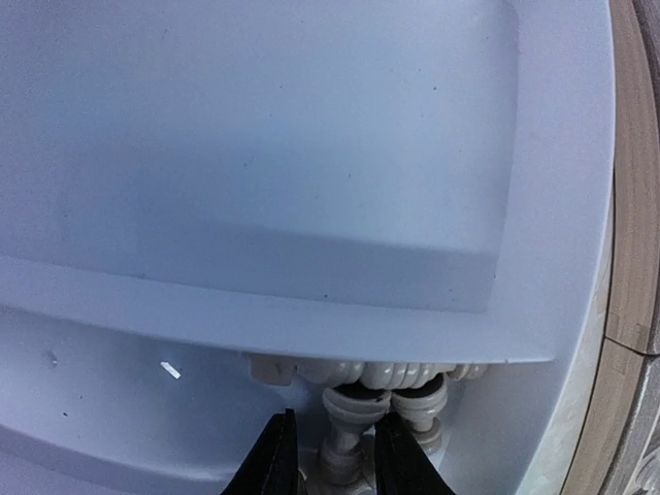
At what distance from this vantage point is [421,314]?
0.302ft

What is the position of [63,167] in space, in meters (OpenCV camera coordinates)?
(-0.070, -0.021, 0.076)

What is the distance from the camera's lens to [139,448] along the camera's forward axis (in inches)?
3.52

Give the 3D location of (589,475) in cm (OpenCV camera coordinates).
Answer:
(11.2, 9.9, 10.8)

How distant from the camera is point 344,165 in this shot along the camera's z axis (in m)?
0.086

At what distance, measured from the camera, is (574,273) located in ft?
0.218

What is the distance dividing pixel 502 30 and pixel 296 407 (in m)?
0.124

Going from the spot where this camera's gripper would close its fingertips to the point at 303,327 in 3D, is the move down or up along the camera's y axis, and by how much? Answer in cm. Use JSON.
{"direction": "up", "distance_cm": 3.4}

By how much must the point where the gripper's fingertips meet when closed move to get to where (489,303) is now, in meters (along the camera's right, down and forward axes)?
(0.044, -0.035, 0.003)

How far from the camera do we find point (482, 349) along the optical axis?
0.252 ft

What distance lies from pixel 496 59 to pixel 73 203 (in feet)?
0.400

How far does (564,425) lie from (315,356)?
0.122 m

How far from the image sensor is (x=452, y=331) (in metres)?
0.085

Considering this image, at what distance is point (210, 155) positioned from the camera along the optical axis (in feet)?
0.267

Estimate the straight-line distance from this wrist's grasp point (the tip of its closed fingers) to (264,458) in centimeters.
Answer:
2.9

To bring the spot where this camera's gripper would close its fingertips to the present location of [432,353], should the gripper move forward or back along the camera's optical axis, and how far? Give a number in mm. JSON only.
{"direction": "back", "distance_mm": 21}

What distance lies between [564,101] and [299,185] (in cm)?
6.9

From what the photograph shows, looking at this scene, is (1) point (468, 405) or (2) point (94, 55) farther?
(1) point (468, 405)

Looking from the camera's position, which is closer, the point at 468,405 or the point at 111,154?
the point at 111,154

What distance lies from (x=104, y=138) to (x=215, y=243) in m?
0.040

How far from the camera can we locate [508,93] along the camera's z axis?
89 mm

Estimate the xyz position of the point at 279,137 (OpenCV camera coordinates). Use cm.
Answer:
(-1.2, -2.6, 8.3)

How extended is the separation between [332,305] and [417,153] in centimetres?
4.4

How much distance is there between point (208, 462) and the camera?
0.093m
